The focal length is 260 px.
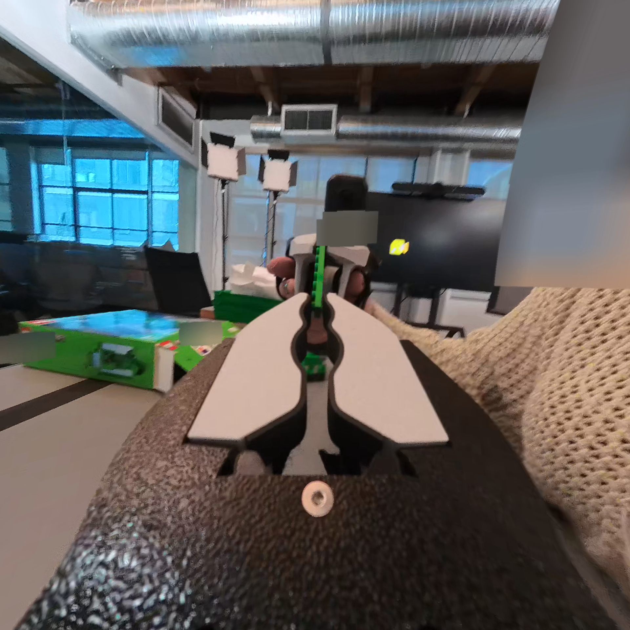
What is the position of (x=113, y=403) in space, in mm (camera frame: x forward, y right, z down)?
(362, -276, 122)

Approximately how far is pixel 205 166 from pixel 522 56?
2535 millimetres

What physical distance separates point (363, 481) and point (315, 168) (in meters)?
4.737

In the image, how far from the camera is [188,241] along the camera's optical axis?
13.940 feet

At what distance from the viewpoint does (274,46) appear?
6.947ft

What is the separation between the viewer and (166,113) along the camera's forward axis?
10.761ft

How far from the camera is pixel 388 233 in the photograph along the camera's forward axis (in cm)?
283.5

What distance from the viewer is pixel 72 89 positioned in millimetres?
3221

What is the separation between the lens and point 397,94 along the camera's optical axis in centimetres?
336.2

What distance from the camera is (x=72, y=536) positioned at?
0.187 metres

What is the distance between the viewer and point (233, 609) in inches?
1.49

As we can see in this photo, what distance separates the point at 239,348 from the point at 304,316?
1.50 inches

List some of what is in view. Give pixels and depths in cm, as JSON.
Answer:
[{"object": "green lego box", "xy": [102, 347], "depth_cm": 41.3}, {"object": "long thin green lego plate", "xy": [318, 272], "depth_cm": 14.1}]

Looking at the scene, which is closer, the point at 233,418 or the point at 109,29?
the point at 233,418

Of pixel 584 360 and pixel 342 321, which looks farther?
pixel 584 360

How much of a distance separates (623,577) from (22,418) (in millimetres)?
562

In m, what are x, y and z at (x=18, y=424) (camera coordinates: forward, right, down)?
(0.300, -0.337, 0.125)

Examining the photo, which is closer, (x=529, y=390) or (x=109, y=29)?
(x=529, y=390)
